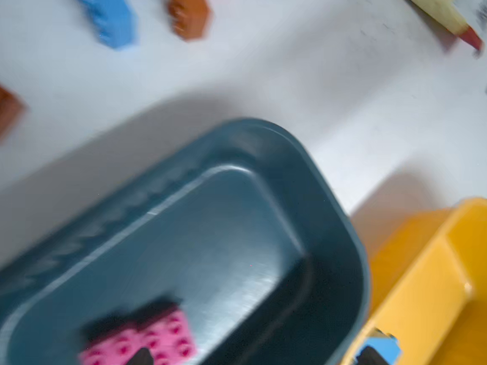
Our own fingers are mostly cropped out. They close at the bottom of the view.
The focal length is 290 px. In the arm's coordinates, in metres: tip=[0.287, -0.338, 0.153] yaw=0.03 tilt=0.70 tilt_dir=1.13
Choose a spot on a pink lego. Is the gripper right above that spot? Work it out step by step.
Pink lego: pixel (166, 337)
Going straight down, the gripper lands at: (188, 294)
Gap right in the picture ≈ -0.018 m
Gap up in the picture ≈ -0.022 m
Picture right, in the arm's axes = (cos(yaw), sin(yaw)) = (cos(0.03), sin(0.03)) = (1.000, 0.030)
Picture up, in the arm's axes = (-sin(yaw), cos(yaw)) = (-0.030, 1.000)
Move = gap right · picture right + gap up · picture up = -0.018 · (1.000, 0.030) + (-0.022) · (-0.030, 1.000) = (-0.017, -0.023) m
Goal = tip + move = (0.287, -0.338) + (-0.017, -0.023) = (0.270, -0.361) m
Distance to move = √((-0.017)² + (-0.023)²) = 0.029 m
Lined up (within 0.02 m)? 0.029 ≥ 0.02, so no
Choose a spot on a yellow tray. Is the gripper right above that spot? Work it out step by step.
Yellow tray: pixel (457, 295)
Going straight down, the gripper lands at: (188, 294)
Gap right in the picture ≈ 0.306 m
Gap up in the picture ≈ -0.021 m
Picture right, in the arm's axes = (cos(yaw), sin(yaw)) = (cos(0.03), sin(0.03)) = (1.000, 0.030)
Picture up, in the arm's axes = (-sin(yaw), cos(yaw)) = (-0.030, 1.000)
Move = gap right · picture right + gap up · picture up = 0.306 · (1.000, 0.030) + (-0.021) · (-0.030, 1.000) = (0.307, -0.012) m
Goal = tip + move = (0.287, -0.338) + (0.307, -0.012) = (0.594, -0.350) m
Distance to move = √(0.307² + (-0.012)²) = 0.307 m
Lined up (within 0.02 m)? 0.307 ≥ 0.02, so no
